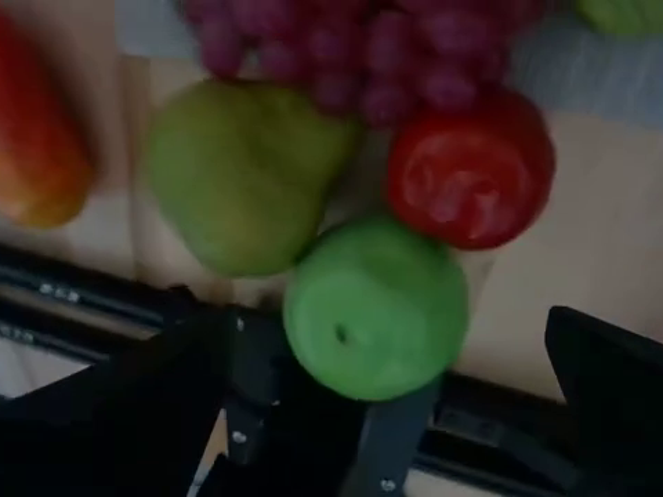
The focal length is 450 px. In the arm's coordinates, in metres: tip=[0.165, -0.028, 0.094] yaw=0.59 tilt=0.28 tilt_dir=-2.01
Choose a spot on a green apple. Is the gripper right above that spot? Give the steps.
Green apple: pixel (377, 290)
Spot straight below the gripper: (430, 228)
Offset right in the picture ≈ -0.017 m
Offset up in the picture ≈ -0.021 m
Picture right, in the arm's axes = (cos(yaw), sin(yaw)) = (cos(0.59), sin(0.59)) = (0.831, 0.556)
Picture up, in the arm's axes = (-sin(yaw), cos(yaw)) = (-0.556, 0.831)
Move = offset right × picture right + offset up × picture up = -0.017 × (0.831, 0.556) + (-0.021) × (-0.556, 0.831) = (-0.002, -0.027) m
Goal = tip + move = (0.165, -0.028) + (-0.002, -0.027) = (0.163, -0.055) m
Length of the move = √((-0.002)² + (-0.027)²) = 0.027 m
Lined up (within 0.02 m)? 0.027 ≥ 0.02, so no
